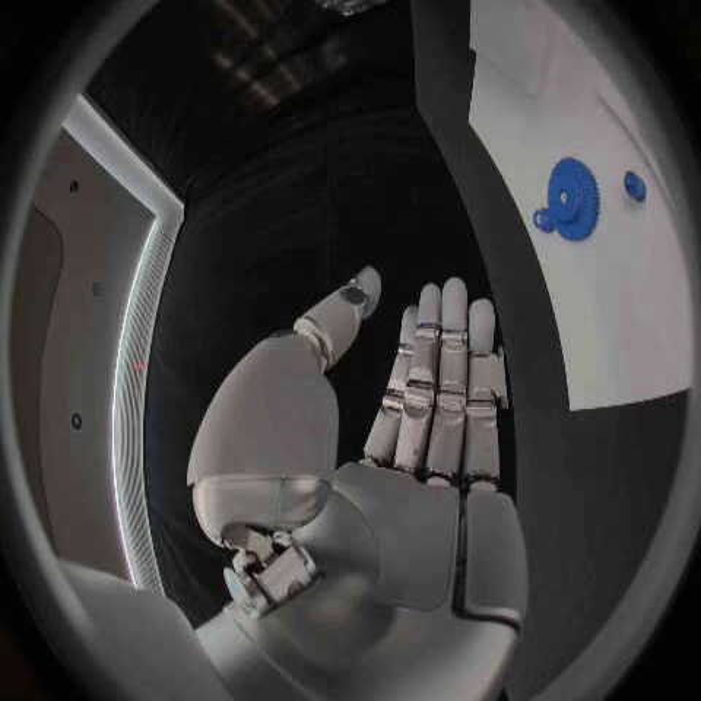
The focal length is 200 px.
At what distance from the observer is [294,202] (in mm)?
811

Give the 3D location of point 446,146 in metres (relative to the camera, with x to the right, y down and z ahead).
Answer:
(0.237, -0.420, 0.375)

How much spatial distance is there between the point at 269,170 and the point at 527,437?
4.484ft

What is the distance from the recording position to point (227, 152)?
927 mm

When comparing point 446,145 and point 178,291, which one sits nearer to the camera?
point 446,145

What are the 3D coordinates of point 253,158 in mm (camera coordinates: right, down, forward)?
(-643, -994, 958)

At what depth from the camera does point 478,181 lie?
28.7 centimetres

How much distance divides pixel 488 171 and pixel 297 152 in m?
1.03

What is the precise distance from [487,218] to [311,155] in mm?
933

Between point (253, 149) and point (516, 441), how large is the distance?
1.66 metres

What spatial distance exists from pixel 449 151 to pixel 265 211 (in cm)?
85.6

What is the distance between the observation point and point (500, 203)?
23.7 cm

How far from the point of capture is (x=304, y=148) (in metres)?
0.85

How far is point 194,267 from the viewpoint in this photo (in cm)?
96.3

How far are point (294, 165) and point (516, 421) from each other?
47.40 inches

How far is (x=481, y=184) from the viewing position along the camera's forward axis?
28.0 centimetres

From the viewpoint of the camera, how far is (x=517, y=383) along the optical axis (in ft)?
0.87

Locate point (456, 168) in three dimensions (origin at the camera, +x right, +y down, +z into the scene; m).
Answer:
(0.243, -0.346, 0.359)

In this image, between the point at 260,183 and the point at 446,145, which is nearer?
the point at 446,145

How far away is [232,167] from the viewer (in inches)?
39.37
